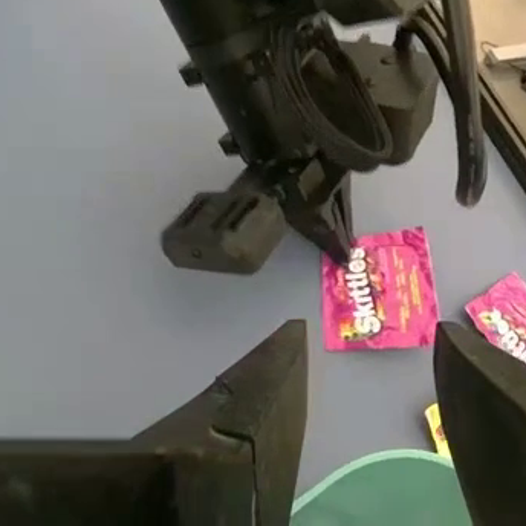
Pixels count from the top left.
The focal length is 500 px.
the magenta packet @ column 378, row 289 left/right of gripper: right
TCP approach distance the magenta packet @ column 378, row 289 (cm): 19.0
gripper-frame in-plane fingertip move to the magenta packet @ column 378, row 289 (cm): right by 2.0, down by 7.7
